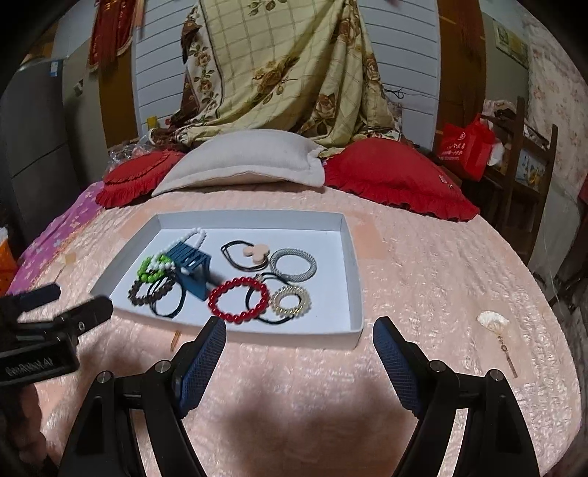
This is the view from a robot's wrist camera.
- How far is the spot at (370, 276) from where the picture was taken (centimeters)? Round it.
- Depth: 27 cm.
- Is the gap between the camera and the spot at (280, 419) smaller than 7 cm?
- No
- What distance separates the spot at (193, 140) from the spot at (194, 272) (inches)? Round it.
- Estimated: 33 in.
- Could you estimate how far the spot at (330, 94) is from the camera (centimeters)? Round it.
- It's roughly 77 cm from the lens.
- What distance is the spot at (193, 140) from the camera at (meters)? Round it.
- Approximately 0.79 m.
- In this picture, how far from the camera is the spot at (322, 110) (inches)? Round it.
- About 32 in from the camera.
